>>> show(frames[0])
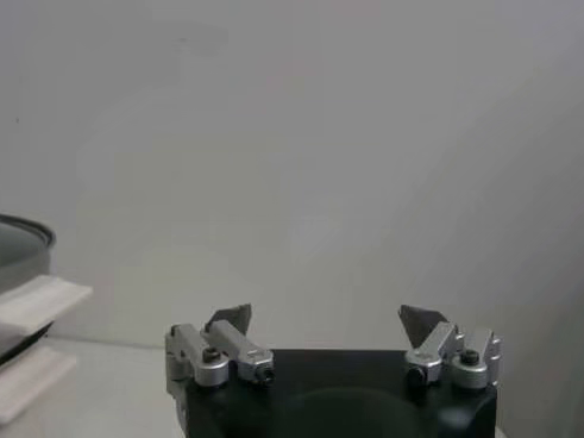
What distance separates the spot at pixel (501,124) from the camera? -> 20.9 inches.
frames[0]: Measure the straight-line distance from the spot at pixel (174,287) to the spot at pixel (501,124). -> 21.0 inches.
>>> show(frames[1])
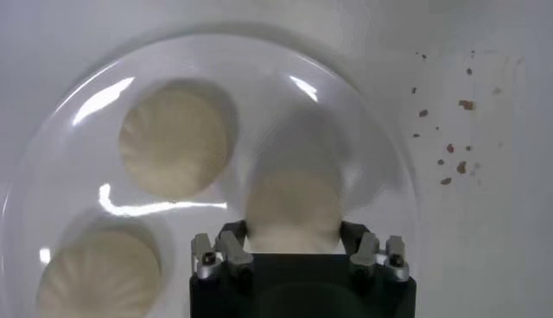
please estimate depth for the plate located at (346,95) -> 9.2 inches.
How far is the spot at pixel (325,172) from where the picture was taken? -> 9.7 inches.
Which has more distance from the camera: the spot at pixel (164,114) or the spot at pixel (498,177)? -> The spot at pixel (498,177).
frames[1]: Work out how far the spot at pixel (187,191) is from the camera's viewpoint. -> 9.0 inches.
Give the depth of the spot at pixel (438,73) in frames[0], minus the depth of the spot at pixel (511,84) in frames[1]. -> 10.7 inches.
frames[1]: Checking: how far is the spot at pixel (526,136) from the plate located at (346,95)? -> 7.0 inches.
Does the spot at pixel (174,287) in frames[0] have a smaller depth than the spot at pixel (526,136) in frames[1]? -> No.
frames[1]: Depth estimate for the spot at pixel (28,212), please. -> 8.7 inches.
